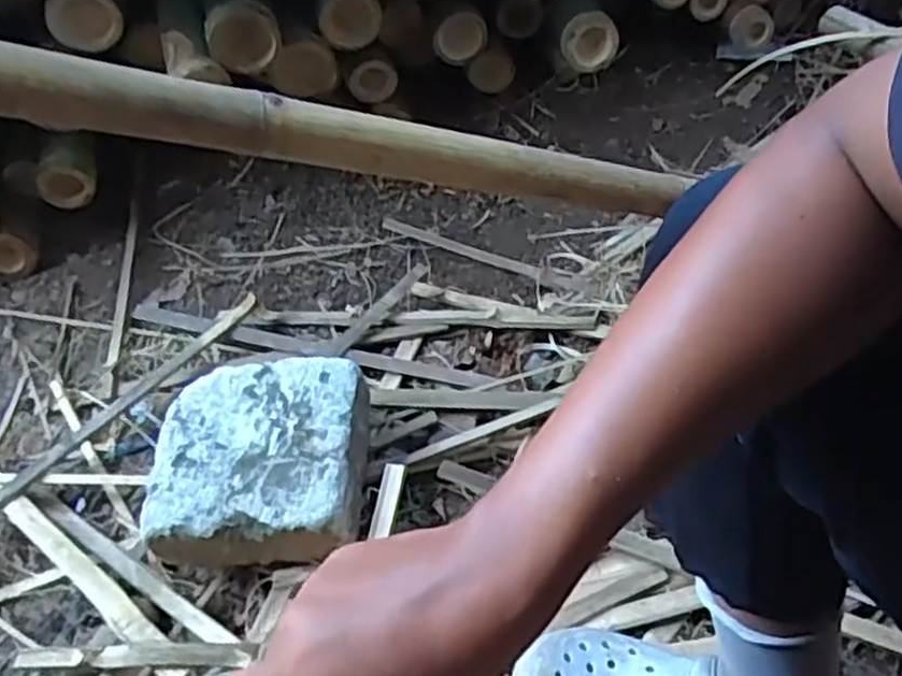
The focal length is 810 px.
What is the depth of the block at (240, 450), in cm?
85.7
